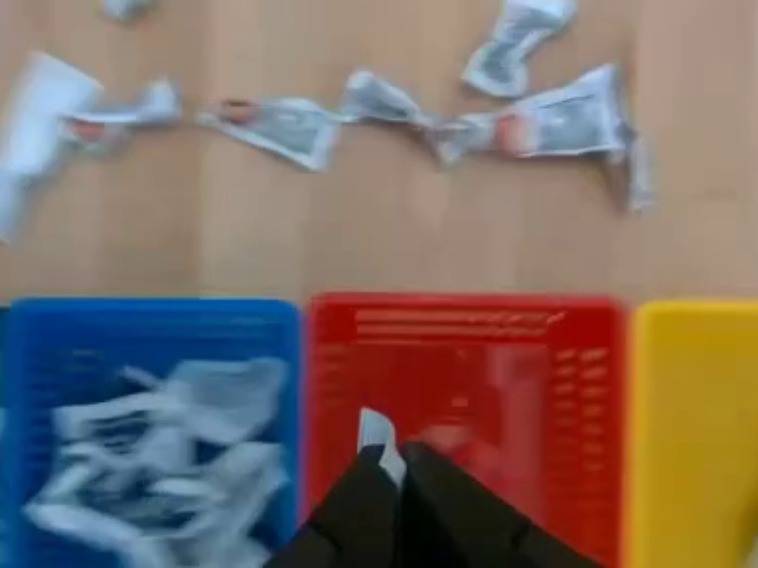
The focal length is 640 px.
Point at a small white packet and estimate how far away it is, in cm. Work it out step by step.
Position in the image: (289, 127)
Endpoints: (228, 101), (334, 145)
Size in pixels = sqrt((334 - 228)^2 + (145 - 101)^2) = 115 px
Real size: about 5.2 cm
Depth = focal length * real size / size in pixels = 640 * 5.2 / 115 = 28.9 cm
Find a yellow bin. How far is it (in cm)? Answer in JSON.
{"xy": [741, 363], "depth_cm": 26.5}
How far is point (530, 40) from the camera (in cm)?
27.4
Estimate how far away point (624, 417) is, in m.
0.22
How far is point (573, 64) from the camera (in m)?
0.28
